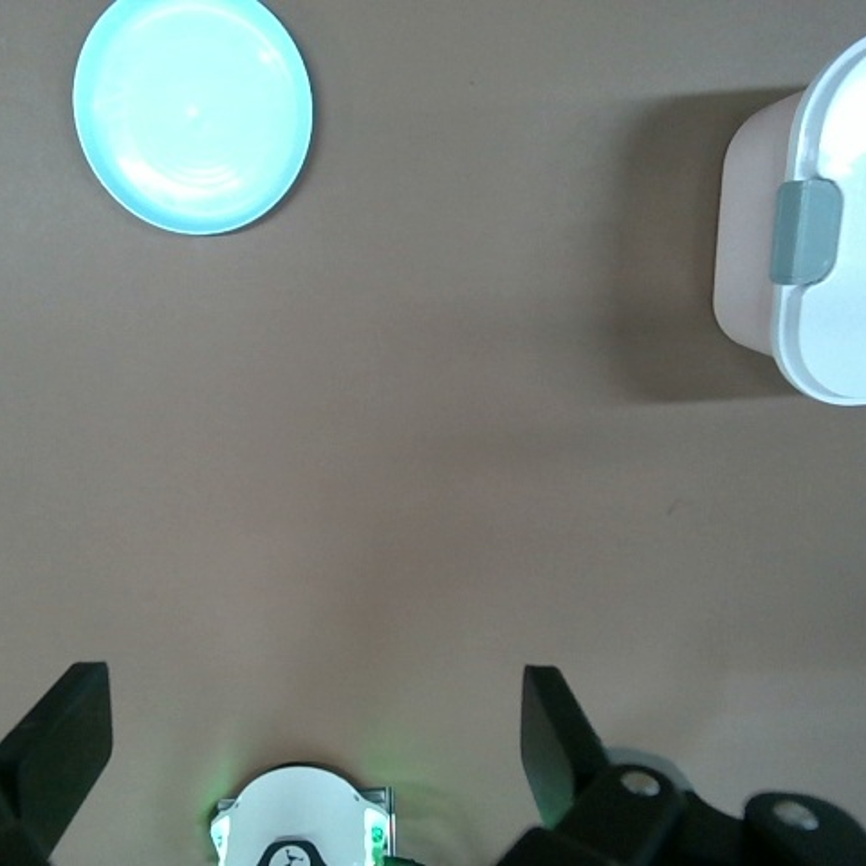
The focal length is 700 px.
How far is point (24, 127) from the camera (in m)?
0.556
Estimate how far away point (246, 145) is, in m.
0.558
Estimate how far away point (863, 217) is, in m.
0.448
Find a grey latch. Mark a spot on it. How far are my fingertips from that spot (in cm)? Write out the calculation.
Where the fingertips would meet: at (315, 705), depth ≈ 16.4 cm
Grey latch: at (809, 230), depth ≈ 44.6 cm
Ahead = object depth − fingertip depth = 44.6 − 16.4 = 28.2 cm
Right of the fingertips ≈ 30.0 cm
Down from the fingertips ≈ -19.8 cm
Straight-line distance = √(ahead² + right² + down²) = √(28.2² + 30.0² + (-19.8)²) = 45.7 cm
